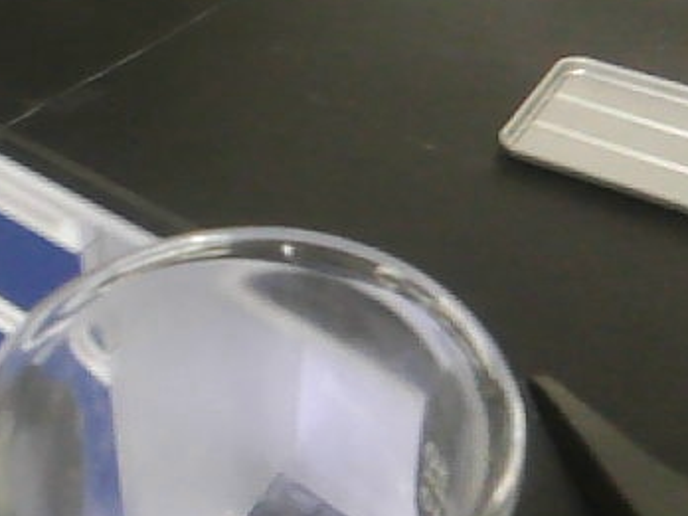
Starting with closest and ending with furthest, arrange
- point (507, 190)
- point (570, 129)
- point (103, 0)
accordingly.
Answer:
point (507, 190) < point (570, 129) < point (103, 0)

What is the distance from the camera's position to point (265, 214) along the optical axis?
0.594 meters

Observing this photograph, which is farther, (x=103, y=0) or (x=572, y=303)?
(x=103, y=0)

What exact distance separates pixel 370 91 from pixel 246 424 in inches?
23.61

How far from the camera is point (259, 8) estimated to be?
2.652ft

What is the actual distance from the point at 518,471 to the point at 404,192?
0.522m

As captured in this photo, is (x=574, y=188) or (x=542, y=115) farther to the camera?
(x=542, y=115)

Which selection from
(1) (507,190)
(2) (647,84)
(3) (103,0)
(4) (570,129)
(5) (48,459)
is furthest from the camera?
(3) (103,0)

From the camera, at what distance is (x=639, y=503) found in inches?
3.64

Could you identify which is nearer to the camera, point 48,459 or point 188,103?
point 48,459

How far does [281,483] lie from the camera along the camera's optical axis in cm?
13.4

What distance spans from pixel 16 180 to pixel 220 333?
24.03 inches

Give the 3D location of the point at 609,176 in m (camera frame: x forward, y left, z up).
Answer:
(0.638, -0.167, 0.052)

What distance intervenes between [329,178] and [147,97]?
160 mm

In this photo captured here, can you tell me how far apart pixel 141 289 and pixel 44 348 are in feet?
0.044

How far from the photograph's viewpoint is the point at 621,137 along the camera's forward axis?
67.5 centimetres

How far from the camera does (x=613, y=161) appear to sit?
651mm

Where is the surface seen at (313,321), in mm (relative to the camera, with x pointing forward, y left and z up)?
(125, 4, -8)

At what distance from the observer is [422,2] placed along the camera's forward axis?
0.831 m

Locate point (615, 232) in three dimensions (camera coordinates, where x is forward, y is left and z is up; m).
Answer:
(0.604, -0.161, 0.016)

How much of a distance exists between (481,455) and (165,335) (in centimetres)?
4.2

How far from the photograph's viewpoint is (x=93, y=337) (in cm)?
11.9

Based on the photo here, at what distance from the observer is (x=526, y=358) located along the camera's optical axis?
51.7 cm
